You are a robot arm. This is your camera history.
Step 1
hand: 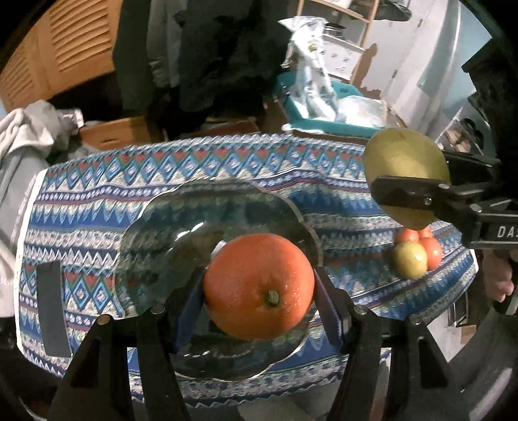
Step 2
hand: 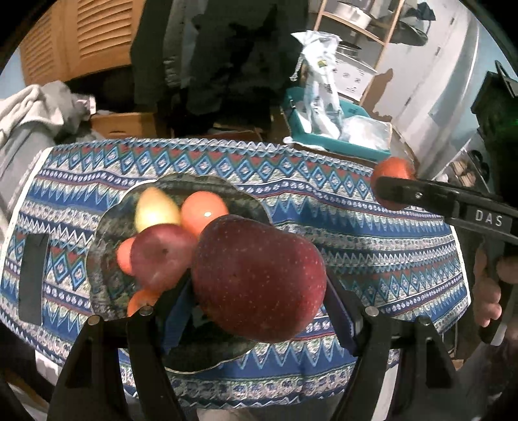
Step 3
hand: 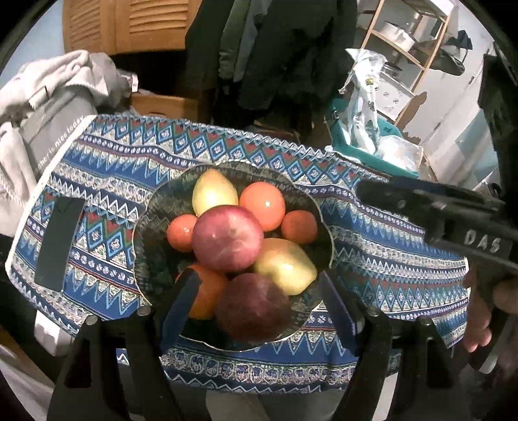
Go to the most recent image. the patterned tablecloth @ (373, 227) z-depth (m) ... 0.332
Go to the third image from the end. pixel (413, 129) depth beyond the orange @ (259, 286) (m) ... 1.156
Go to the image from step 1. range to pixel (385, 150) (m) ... 0.108
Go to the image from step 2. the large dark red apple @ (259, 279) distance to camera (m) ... 0.077
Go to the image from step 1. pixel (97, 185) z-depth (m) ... 0.252
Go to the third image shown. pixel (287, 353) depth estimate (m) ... 0.201
